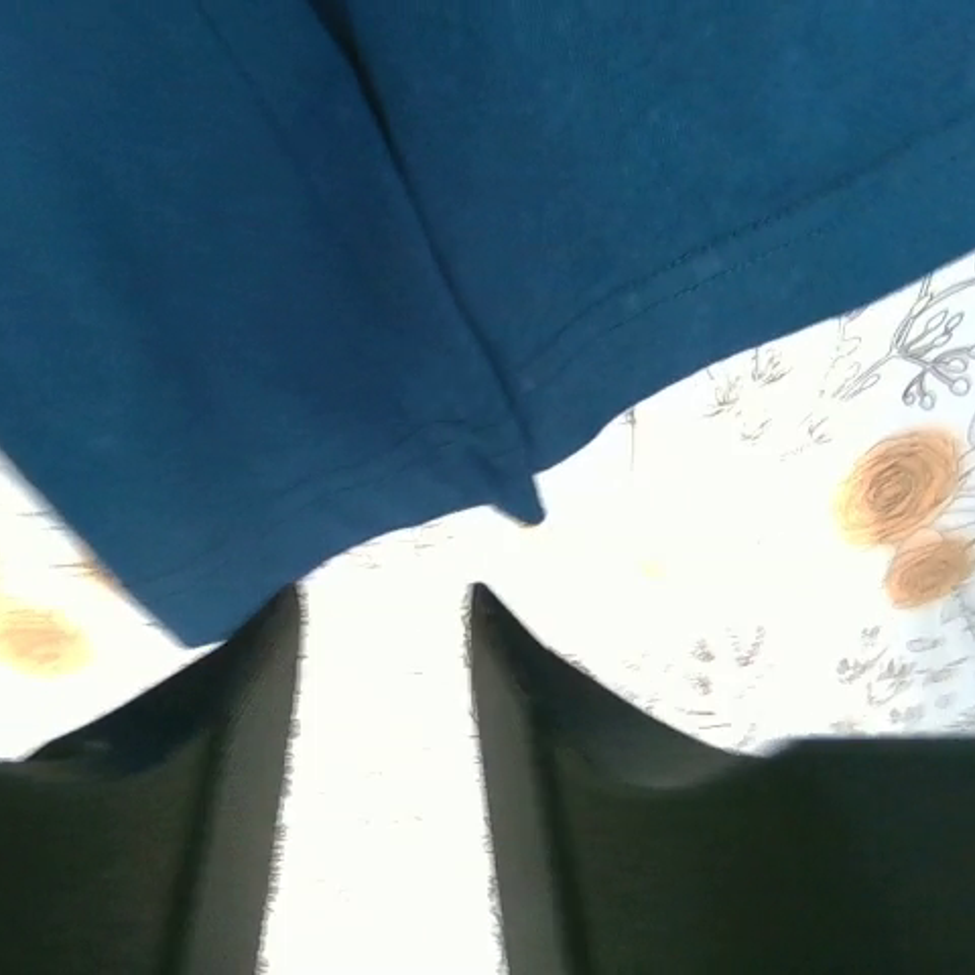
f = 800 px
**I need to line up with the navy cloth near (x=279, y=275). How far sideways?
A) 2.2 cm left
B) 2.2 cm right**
A

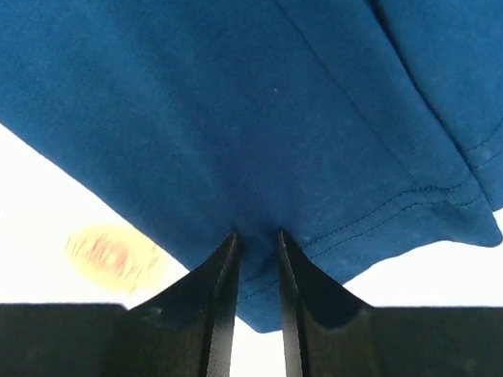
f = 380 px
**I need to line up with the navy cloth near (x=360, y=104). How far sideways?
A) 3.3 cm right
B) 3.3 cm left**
A

